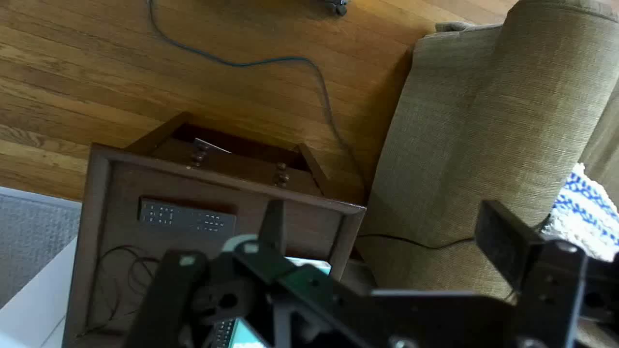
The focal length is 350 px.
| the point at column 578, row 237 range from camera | 79.5 centimeters |
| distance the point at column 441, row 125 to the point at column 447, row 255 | 37.5 centimeters |
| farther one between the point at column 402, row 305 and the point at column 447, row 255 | the point at column 447, row 255 |
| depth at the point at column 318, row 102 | 132.6 centimeters |
